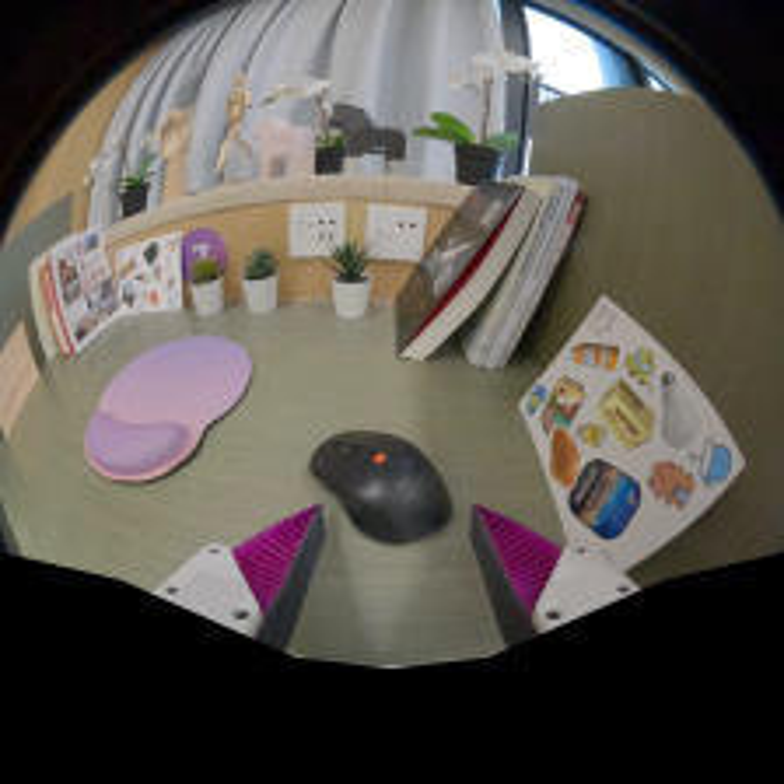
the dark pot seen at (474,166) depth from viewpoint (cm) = 37.6
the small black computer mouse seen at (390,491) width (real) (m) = 0.063
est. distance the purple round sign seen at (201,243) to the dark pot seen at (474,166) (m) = 0.476
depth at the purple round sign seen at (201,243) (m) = 0.410
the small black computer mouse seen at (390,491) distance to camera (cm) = 18.3
